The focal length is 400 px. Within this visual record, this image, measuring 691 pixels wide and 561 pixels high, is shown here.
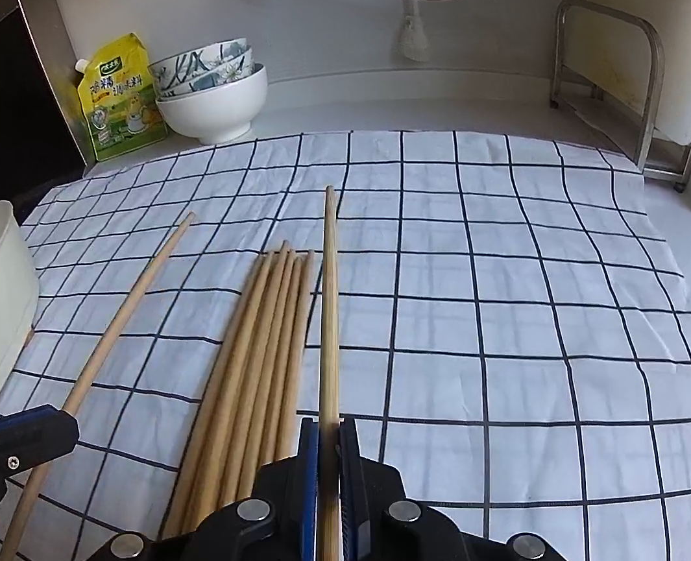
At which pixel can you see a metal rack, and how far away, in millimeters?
(614, 87), 319 millimeters

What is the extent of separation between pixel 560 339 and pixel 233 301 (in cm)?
19.4

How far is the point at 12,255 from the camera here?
0.23 meters

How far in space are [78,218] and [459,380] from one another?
1.362 ft

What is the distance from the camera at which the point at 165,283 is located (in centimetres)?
26.2

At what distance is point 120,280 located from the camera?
0.28 metres

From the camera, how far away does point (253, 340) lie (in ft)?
0.68

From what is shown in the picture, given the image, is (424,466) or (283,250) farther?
(283,250)

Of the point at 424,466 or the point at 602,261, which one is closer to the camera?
the point at 424,466

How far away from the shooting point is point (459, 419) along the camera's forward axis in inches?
6.69

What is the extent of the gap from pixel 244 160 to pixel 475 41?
339mm

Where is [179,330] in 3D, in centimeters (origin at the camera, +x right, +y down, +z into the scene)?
(-10.1, 2.8, 22.6)

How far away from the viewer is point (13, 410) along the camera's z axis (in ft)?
0.64

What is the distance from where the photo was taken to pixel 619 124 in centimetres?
37.3

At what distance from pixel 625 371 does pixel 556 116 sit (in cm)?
39.9

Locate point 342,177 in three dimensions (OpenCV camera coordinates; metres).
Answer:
(-0.002, -0.089, 0.334)

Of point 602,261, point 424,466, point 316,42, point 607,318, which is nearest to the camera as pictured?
point 424,466

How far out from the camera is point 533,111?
0.45 meters
